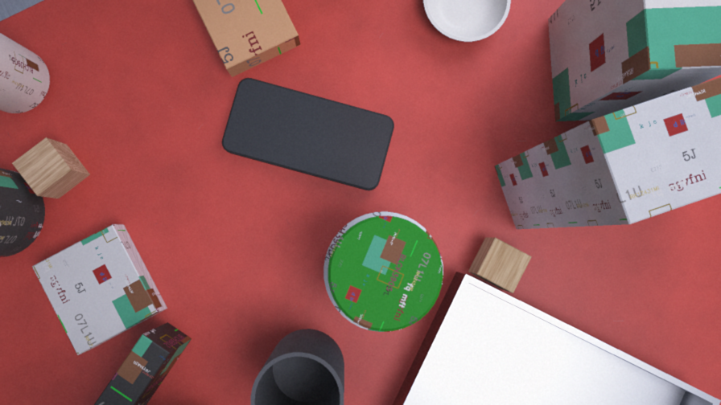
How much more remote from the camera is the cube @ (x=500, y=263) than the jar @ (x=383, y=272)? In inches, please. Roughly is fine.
approx. 4 in
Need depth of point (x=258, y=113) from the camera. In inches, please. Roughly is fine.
approx. 20 in
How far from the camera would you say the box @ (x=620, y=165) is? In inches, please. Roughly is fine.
approx. 12 in
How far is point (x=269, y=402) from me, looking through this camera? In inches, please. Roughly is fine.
approx. 18 in
